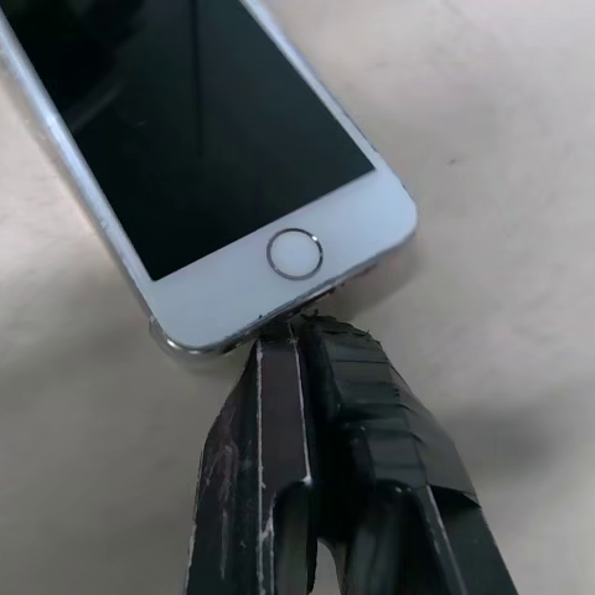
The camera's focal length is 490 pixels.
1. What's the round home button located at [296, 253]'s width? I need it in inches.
0.4 inches
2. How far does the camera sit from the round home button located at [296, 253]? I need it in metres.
0.093 metres
